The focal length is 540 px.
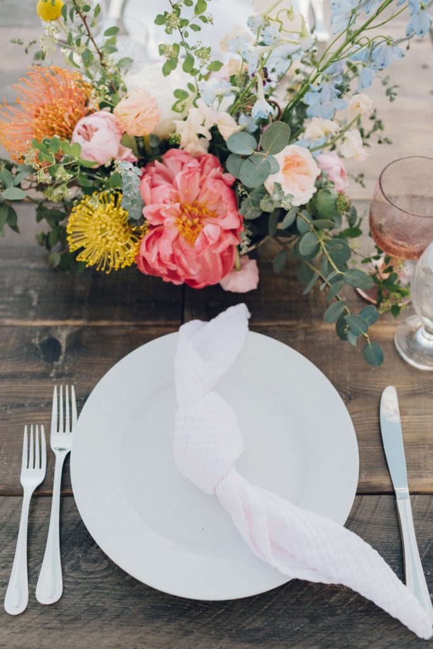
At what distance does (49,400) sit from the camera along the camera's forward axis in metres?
0.75

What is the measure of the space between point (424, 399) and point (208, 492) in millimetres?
336

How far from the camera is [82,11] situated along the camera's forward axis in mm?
623

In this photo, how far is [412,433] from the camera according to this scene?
724 mm

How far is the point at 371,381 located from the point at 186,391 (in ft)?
0.91

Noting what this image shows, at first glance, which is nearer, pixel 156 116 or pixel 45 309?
pixel 156 116

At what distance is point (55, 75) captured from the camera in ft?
2.63

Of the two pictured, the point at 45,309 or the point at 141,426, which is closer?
the point at 141,426

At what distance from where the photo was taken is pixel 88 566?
635 millimetres

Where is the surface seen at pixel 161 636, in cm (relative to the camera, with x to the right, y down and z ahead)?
(-6, 35, 60)

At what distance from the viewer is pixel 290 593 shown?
2.03ft

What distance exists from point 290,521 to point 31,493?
324 millimetres

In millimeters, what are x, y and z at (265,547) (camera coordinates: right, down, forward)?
(52, 237, 571)

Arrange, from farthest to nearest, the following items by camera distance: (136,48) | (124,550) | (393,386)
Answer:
(136,48) → (393,386) → (124,550)

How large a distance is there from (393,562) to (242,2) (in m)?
0.93

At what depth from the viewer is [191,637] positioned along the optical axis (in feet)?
1.96

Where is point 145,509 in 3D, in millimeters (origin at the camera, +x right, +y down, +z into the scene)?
(-84, 219, 634)

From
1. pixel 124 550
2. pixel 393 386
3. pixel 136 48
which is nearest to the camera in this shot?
pixel 124 550

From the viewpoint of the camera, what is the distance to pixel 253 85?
657 mm

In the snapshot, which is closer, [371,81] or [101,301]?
[371,81]

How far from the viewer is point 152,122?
635 millimetres

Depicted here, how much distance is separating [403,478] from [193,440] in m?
0.28

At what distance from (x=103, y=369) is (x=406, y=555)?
1.51 feet
